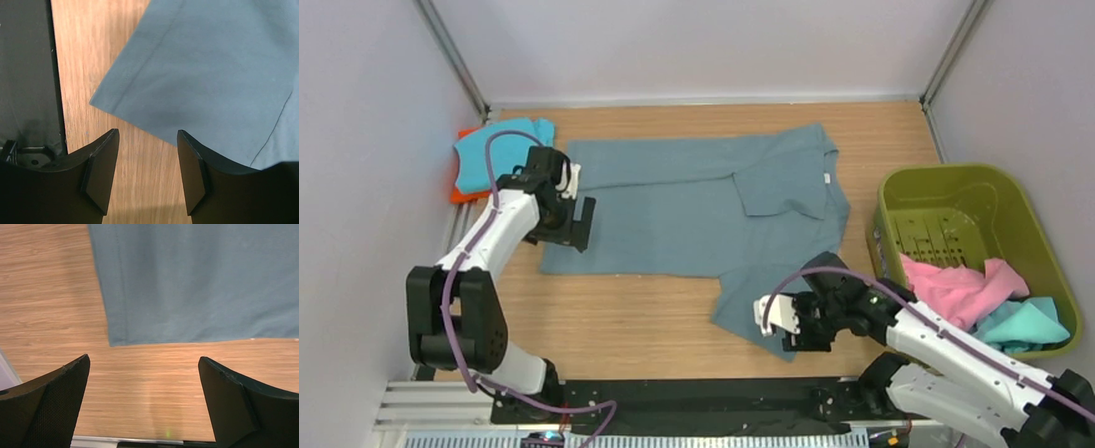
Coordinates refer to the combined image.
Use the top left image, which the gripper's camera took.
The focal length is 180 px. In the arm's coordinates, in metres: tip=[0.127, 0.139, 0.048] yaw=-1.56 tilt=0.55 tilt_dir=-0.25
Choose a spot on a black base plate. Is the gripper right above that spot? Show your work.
Black base plate: at (23, 70)
Going straight down, the gripper lands at: (141, 117)
Error right in the image: about -0.099 m
Error up in the image: about 0.048 m
Image right, in the arm's axes = (cos(yaw), sin(yaw)) = (cos(-1.56), sin(-1.56)) = (0.011, -1.000)
Image up, in the arm's axes = (-sin(yaw), cos(yaw)) = (1.000, 0.011)
Move = error right * image right + error up * image up = -0.099 * (0.011, -1.000) + 0.048 * (1.000, 0.011) = (0.047, 0.100) m
Goal = tip + move = (0.127, 0.139) + (0.047, 0.100) = (0.174, 0.239) m
Length of the move = sqrt(0.047^2 + 0.100^2) = 0.110 m
Lined up (within 0.02 m)? 0.110 >= 0.02, so no
